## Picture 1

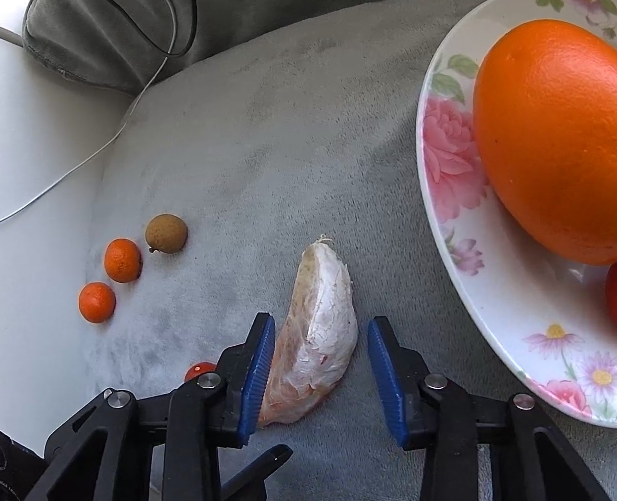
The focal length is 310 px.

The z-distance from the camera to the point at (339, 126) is 14.6 centimetres.
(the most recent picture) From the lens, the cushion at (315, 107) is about 15.6 centimetres away.
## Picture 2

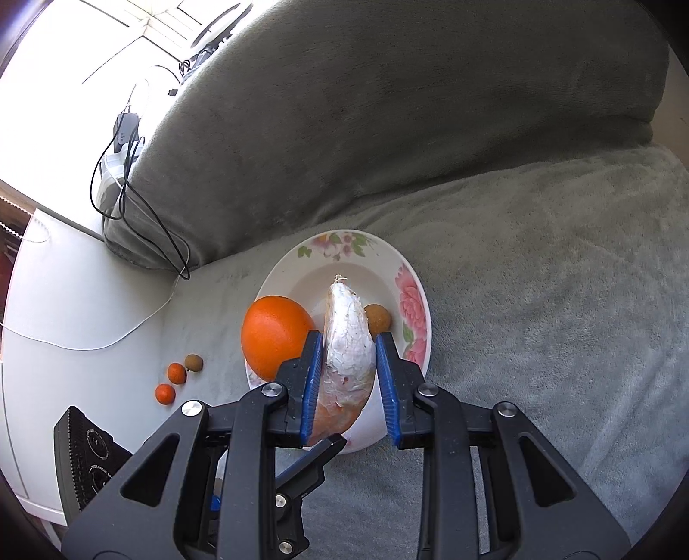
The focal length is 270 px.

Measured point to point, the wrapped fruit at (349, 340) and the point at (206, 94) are 20.3 centimetres apart.
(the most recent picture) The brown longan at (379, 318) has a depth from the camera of 18.4 centimetres.
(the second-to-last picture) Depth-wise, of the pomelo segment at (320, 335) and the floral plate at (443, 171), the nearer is the floral plate.
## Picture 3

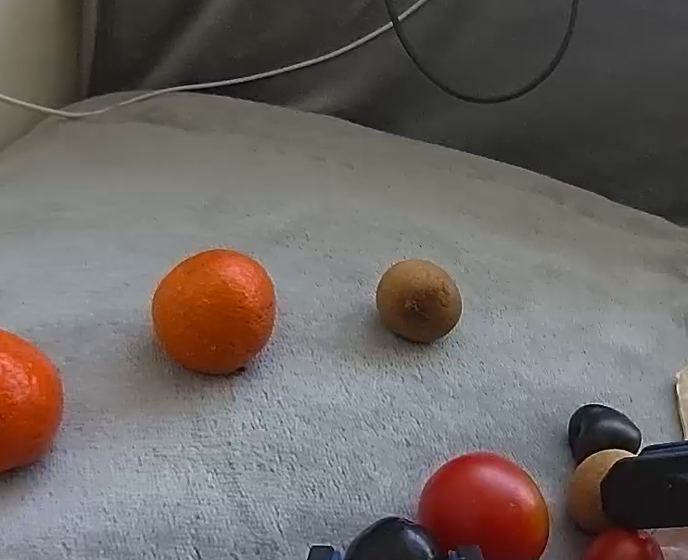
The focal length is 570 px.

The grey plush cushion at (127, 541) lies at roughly 11.5 centimetres from the camera.
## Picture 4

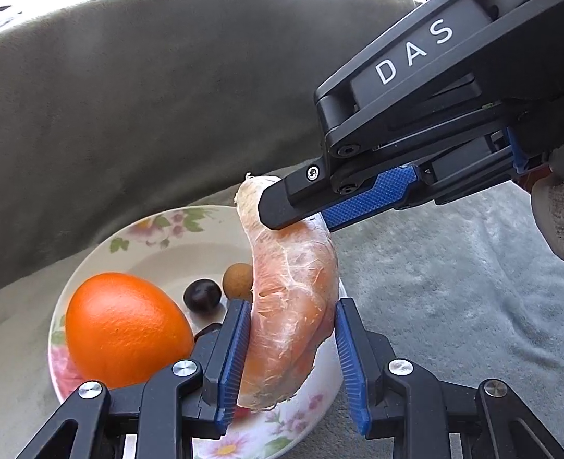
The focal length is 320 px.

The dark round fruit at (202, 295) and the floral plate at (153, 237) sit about 6.3 centimetres from each other.
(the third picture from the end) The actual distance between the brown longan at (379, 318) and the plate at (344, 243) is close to 7.0 centimetres.
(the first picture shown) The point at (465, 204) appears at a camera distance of 8.8 centimetres.
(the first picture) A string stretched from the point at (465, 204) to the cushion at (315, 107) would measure 10.4 centimetres.
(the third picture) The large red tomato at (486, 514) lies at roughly 11.6 centimetres from the camera.
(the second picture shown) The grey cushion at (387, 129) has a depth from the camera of 18.9 centimetres.
